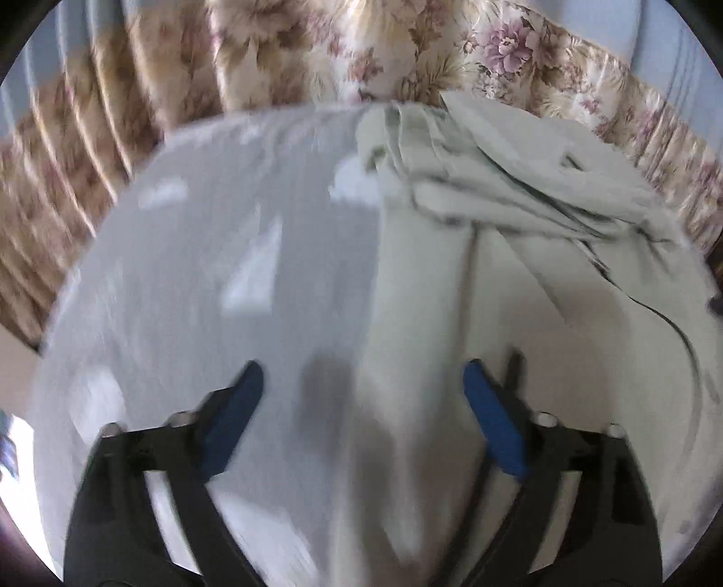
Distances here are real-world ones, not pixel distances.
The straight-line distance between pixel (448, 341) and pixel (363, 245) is 8.2 cm.
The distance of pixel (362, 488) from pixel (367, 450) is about 1.8 cm.
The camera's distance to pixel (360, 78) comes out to 33.2 cm.
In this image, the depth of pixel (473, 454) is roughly 10.3 cm.
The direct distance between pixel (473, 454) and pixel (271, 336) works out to 11.6 cm.
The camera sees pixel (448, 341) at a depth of 13.4 cm.
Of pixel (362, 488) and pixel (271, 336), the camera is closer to pixel (362, 488).
